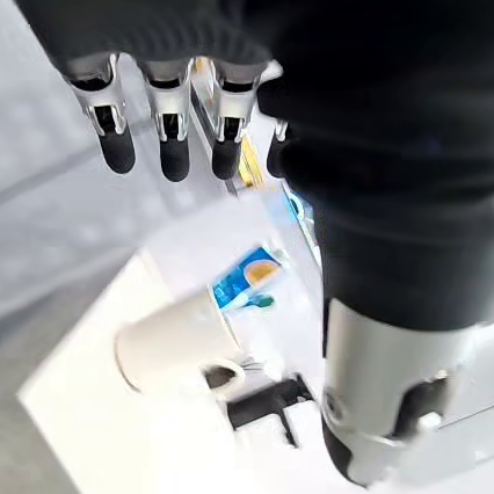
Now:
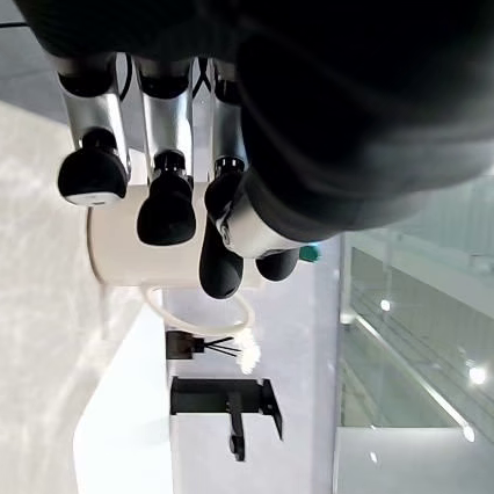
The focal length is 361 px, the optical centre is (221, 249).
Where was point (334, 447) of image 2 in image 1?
hidden
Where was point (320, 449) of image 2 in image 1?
hidden
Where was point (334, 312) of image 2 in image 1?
hidden
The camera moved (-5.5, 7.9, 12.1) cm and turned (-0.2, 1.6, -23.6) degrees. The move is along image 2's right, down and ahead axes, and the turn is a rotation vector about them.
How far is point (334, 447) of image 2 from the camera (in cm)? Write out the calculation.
Same point in image 1: hidden, so can't triangulate
Depth ≈ 74.7 cm
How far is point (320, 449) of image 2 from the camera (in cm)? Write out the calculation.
Same point in image 1: hidden, so can't triangulate
Depth ≈ 74.4 cm
